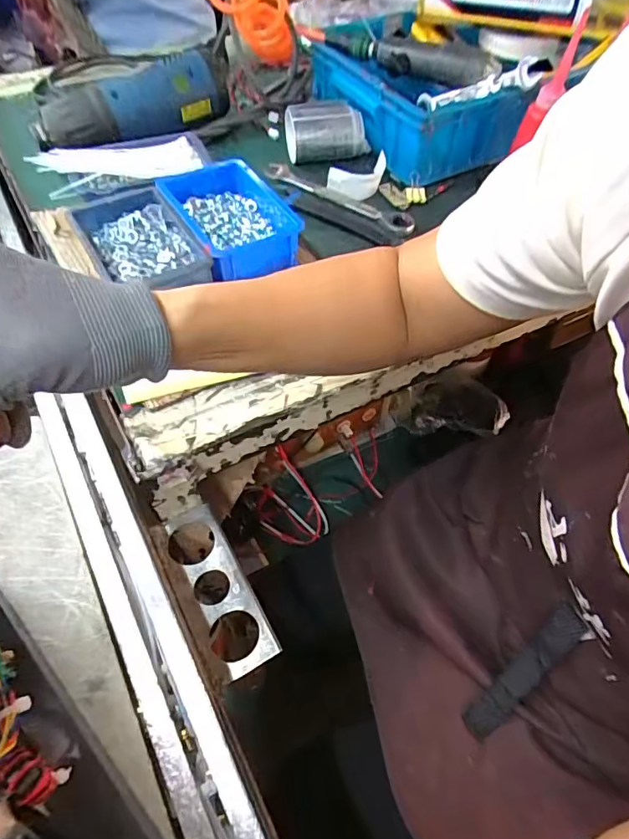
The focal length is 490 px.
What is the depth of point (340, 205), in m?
0.585
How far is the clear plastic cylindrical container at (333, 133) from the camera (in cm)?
62.7
